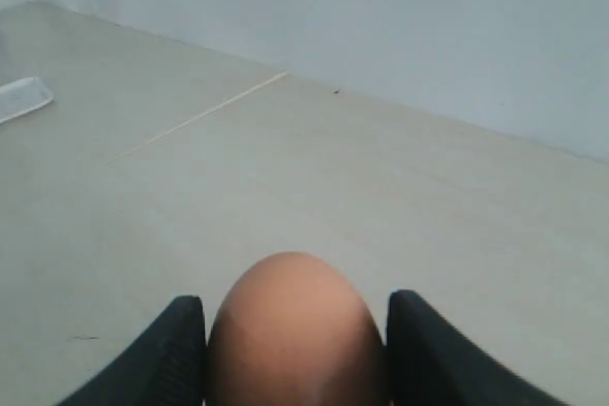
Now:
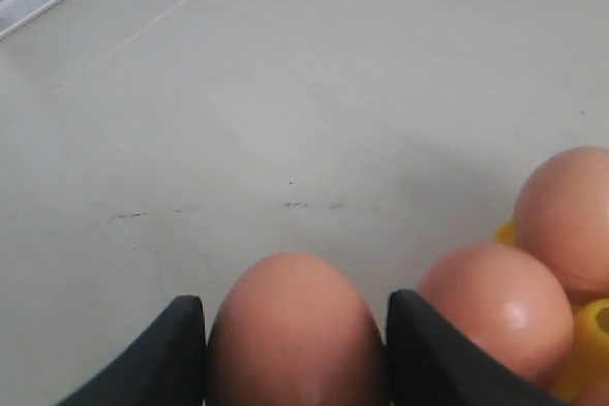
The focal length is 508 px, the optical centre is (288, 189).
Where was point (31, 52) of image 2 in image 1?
[2, 156]
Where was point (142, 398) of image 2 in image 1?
on the gripper
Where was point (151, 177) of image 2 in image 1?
[109, 304]
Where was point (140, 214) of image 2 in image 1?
[95, 338]
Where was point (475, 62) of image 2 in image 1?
[373, 248]
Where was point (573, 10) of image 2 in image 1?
[443, 220]
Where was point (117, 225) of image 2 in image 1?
[74, 346]
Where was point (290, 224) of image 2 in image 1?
hidden
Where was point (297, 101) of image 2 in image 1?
[239, 255]
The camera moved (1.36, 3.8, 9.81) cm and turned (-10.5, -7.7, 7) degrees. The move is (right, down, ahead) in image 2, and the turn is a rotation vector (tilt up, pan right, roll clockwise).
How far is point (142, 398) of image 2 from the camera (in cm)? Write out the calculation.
In image 1: it moves with the camera, so can't triangulate
Depth ~ 7.6 cm
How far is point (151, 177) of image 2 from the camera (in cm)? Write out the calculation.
In image 1: (109, 304)
Lens distortion: small
Corrected for the turn = (109, 304) rotated by (10.5, 7.7, -7) degrees = (195, 222)
Shift in y = 222 - 177 = 45 px
Pixels from centre = 222 - 189 = 33 px
Depth = (focal length * move down - pixels from centre * move ahead) / shift = (508 * 3.8 - 33 * 9.81) / 45 = (1930.4 - 323.73) / 45 = 1606.67 / 45 = 35.7 cm
